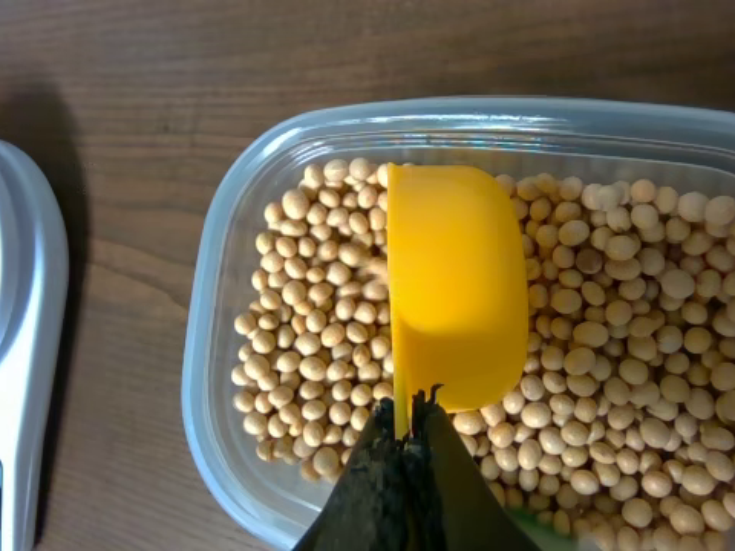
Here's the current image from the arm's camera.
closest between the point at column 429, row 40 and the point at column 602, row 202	The point at column 602, row 202.
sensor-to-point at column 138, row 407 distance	10 inches.
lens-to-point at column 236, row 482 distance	5 inches.
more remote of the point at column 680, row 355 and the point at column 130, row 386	The point at column 130, row 386.
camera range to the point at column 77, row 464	11 inches.
